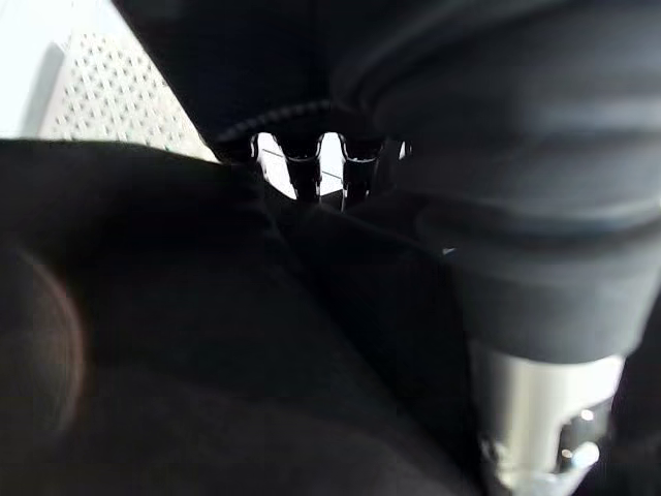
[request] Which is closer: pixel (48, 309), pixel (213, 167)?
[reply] Pixel (48, 309).
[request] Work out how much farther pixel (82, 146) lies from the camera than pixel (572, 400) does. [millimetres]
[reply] 53 mm.
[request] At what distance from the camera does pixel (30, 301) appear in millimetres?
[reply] 79 mm.
